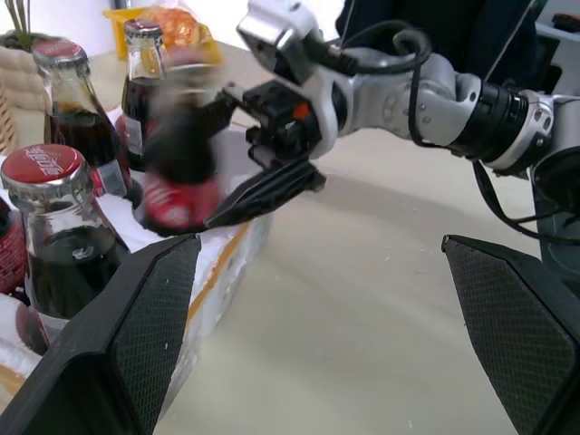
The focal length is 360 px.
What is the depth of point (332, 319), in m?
0.313
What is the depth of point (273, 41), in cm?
19.7
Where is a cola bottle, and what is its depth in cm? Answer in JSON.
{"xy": [77, 122], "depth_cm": 23.7}
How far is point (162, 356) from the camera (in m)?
0.074
